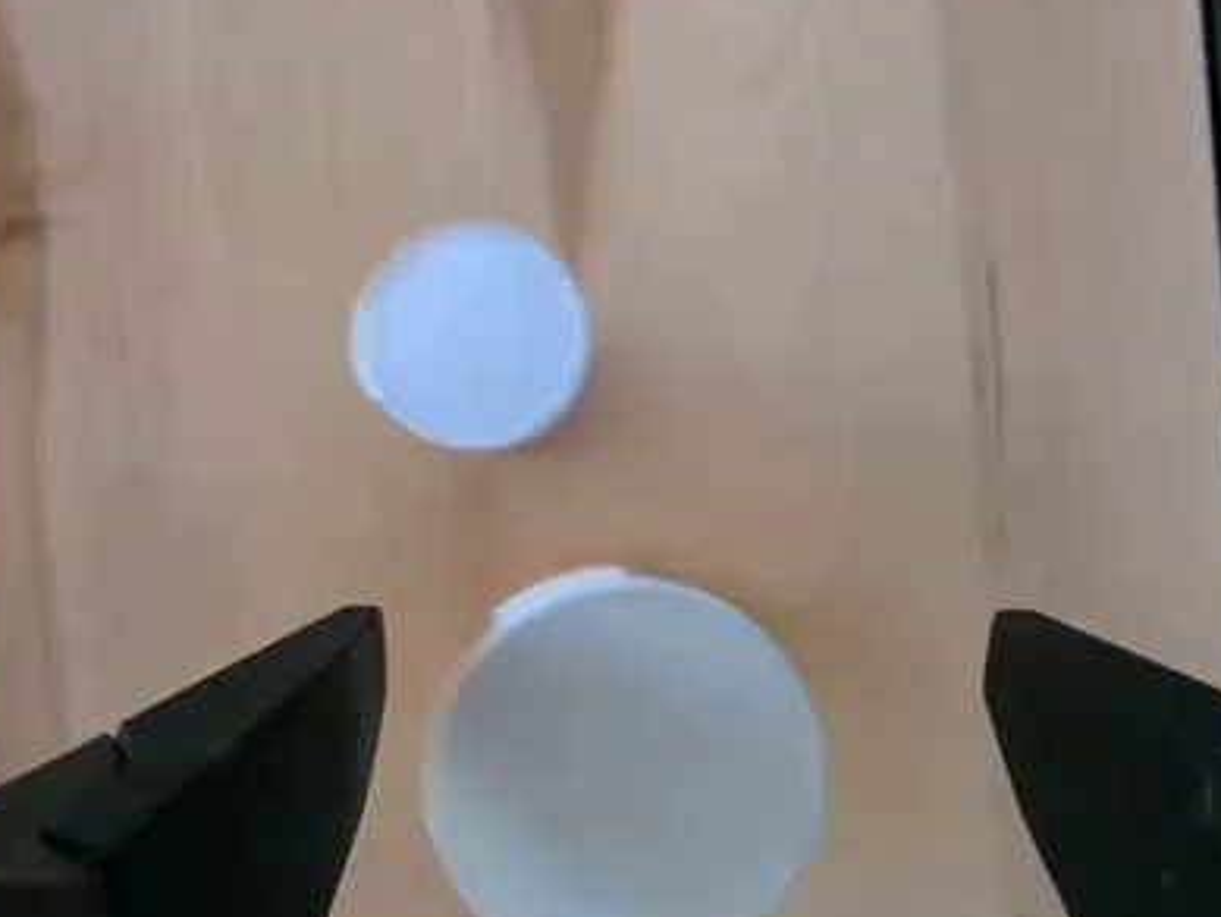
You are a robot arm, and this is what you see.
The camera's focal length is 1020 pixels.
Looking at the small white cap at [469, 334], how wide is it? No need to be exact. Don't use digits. Twenty-eight millimetres.
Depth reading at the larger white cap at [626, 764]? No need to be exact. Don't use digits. One hundred twenty-three millimetres.
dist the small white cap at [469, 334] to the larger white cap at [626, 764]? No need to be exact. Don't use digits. Fifty-five millimetres.
